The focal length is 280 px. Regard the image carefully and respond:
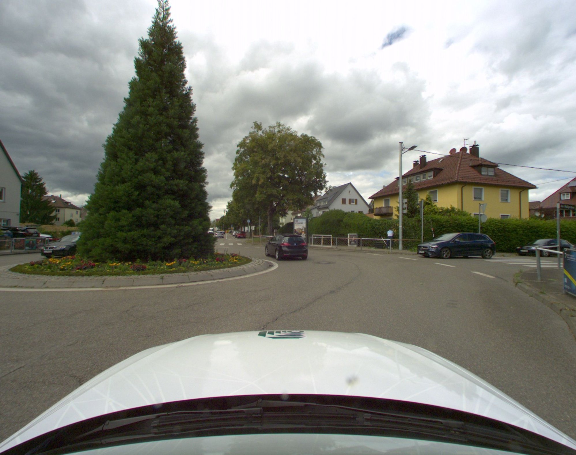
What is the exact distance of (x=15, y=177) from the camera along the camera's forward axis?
1128 inches

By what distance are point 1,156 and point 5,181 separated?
2.42 m

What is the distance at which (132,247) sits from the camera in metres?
10.1

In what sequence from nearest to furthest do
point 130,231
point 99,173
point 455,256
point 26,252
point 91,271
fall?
point 91,271 < point 130,231 < point 99,173 < point 455,256 < point 26,252

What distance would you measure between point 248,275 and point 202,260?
9.01ft

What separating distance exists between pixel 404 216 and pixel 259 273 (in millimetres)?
21130

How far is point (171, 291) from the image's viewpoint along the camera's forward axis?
276 inches

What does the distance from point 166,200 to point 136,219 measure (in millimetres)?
1559

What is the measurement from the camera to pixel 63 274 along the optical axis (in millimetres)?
8189

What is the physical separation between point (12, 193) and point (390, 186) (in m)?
46.9

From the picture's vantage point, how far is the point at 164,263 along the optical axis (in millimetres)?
10464

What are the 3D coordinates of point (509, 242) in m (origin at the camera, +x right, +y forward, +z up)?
(18.38, 24.07, -1.19)

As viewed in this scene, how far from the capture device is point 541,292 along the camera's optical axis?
6592mm

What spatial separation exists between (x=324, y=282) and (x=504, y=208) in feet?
109

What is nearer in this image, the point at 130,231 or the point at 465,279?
the point at 465,279

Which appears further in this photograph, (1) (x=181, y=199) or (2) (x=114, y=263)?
(1) (x=181, y=199)

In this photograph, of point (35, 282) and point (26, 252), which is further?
point (26, 252)

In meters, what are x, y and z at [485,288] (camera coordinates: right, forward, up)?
(5.19, 7.62, -1.58)

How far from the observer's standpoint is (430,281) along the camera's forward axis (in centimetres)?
865

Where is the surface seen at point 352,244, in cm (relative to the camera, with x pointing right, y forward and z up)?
(561, 2494, -143)

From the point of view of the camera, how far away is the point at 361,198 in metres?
64.5

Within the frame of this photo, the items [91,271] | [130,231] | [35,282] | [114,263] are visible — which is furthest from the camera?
[130,231]

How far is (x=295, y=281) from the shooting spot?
851cm
